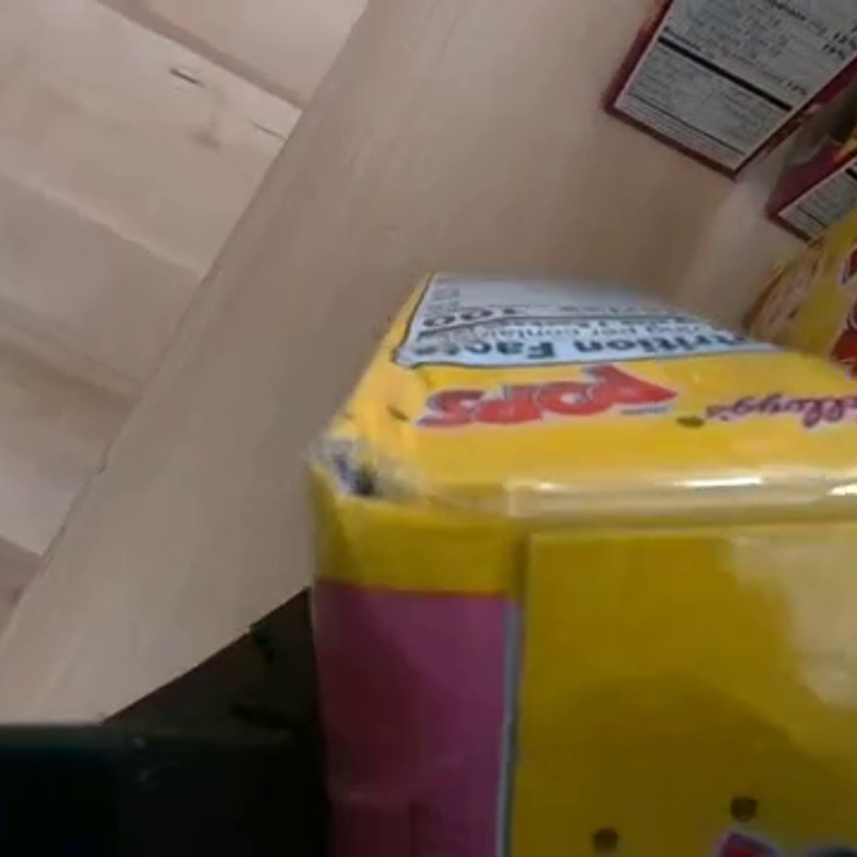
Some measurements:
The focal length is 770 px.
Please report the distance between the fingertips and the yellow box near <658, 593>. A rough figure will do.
2 in.
